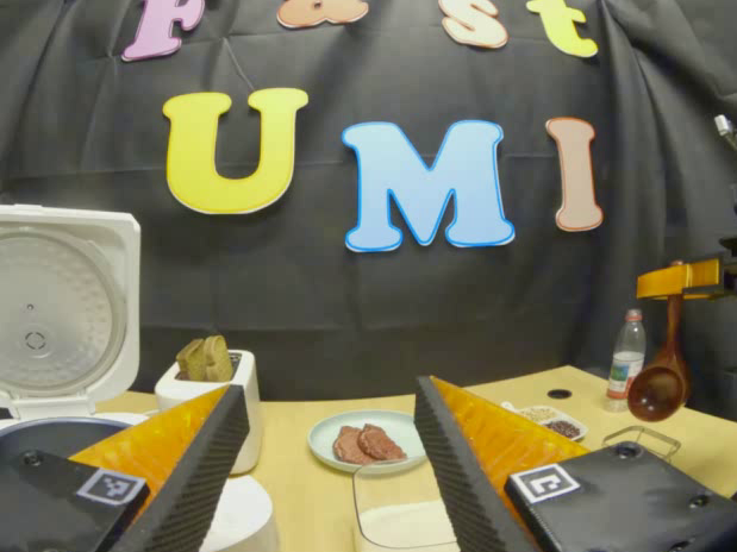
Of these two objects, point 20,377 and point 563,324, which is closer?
point 20,377

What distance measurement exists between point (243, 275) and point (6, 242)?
561mm

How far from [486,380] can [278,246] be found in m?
0.61

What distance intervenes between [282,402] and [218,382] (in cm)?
32.1

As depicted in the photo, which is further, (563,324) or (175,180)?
(563,324)

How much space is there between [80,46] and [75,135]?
0.36 metres

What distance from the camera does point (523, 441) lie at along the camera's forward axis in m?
0.10

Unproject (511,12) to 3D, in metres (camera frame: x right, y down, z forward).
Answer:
(0.460, -0.846, 0.804)

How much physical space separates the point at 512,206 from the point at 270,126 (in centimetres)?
59.7

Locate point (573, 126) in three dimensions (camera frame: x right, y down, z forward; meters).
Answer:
(0.532, -0.398, 0.790)

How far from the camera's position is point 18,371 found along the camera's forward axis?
0.26m

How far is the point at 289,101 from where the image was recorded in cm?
77.4

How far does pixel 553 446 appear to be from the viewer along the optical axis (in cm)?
9.5

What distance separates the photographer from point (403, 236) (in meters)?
0.82

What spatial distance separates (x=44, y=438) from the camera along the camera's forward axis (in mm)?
246

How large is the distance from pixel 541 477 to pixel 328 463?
54.9 cm

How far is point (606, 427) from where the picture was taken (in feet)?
1.71

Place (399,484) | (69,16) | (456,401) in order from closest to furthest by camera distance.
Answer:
(456,401) → (399,484) → (69,16)

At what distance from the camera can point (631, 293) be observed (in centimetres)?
74.0

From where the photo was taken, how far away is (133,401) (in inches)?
27.73

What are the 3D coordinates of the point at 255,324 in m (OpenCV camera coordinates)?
(-0.243, 0.124, 0.798)

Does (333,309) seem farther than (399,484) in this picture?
Yes

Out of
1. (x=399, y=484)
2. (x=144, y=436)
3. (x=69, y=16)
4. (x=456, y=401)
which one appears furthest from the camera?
(x=69, y=16)
